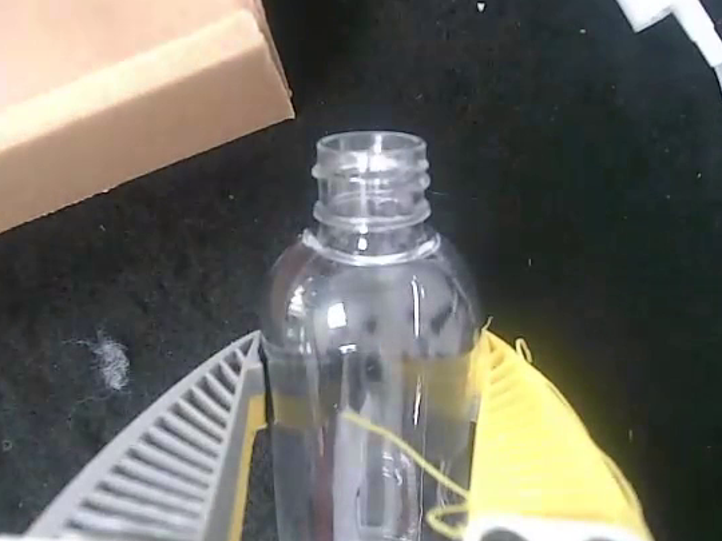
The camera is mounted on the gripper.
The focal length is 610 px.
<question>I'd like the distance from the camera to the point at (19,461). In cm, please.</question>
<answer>Around 16.0 cm.</answer>
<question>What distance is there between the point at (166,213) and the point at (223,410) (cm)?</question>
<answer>Just about 7.5 cm.</answer>
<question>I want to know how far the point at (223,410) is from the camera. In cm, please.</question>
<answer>Roughly 10.1 cm from the viewpoint.</answer>
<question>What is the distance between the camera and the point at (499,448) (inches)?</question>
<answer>Close to 3.8 in.</answer>
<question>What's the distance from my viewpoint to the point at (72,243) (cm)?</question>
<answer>About 16.0 cm from the camera.</answer>
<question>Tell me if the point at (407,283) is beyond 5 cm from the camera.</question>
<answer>Yes.</answer>
